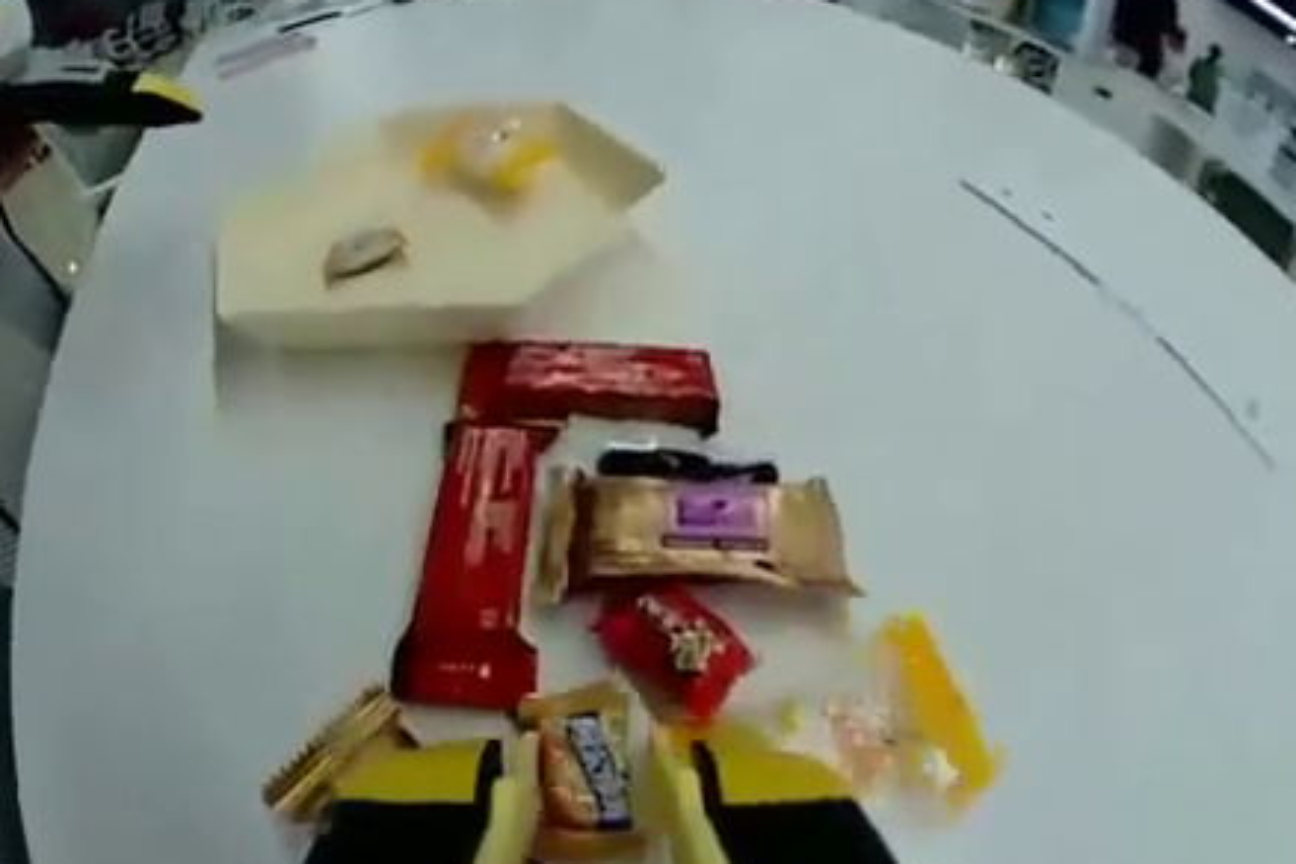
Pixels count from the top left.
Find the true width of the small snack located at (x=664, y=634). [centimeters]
2.4cm
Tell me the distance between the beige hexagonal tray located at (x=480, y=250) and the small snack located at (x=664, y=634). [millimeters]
195mm
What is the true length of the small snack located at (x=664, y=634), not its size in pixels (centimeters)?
3.6cm
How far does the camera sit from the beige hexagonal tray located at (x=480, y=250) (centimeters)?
26.3cm
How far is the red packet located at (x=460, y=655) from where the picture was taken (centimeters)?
14.4cm
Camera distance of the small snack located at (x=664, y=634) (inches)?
5.6in
